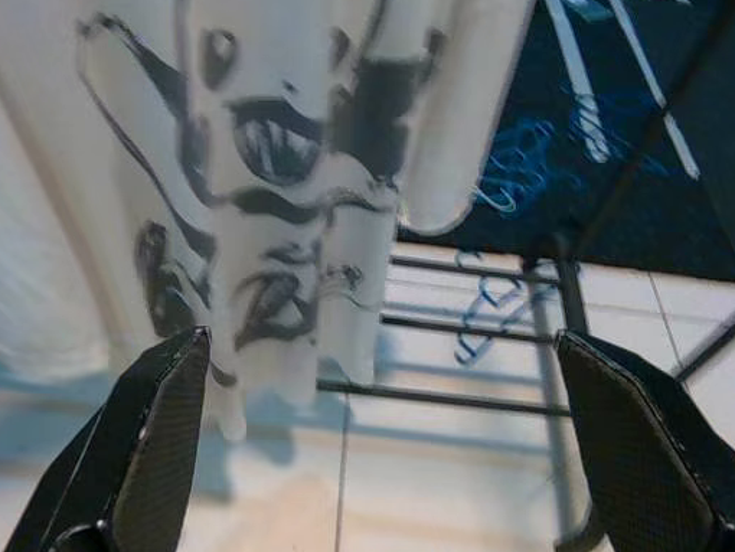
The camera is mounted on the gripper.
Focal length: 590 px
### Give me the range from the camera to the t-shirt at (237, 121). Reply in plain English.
The camera sees the t-shirt at (237, 121) at a depth of 31.9 cm.

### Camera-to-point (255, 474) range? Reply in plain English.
Point (255, 474) has a depth from the camera of 79.1 cm.

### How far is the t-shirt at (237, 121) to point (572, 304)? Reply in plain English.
The straight-line distance between the t-shirt at (237, 121) and point (572, 304) is 64.4 cm.

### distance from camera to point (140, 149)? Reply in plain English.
Point (140, 149) lies at roughly 29.3 cm from the camera.

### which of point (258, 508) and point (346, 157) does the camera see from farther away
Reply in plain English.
Of point (258, 508) and point (346, 157), the one sitting further away is point (258, 508).

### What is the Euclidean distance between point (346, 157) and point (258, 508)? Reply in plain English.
The segment joining point (346, 157) and point (258, 508) has a length of 53.8 cm.

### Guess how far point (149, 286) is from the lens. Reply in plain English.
Looking through the camera, point (149, 286) is about 36.8 cm away.

